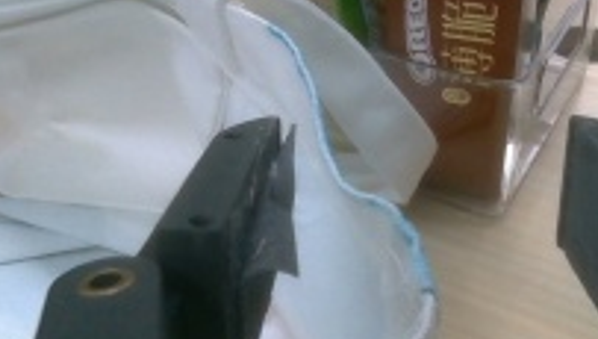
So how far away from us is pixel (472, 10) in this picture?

about 23.6 centimetres

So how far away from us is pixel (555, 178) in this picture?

about 31.2 centimetres

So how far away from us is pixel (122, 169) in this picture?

about 31.7 centimetres

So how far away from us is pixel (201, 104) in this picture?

about 25.1 centimetres

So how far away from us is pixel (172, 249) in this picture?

about 7.3 centimetres

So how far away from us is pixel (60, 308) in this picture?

about 6.5 centimetres

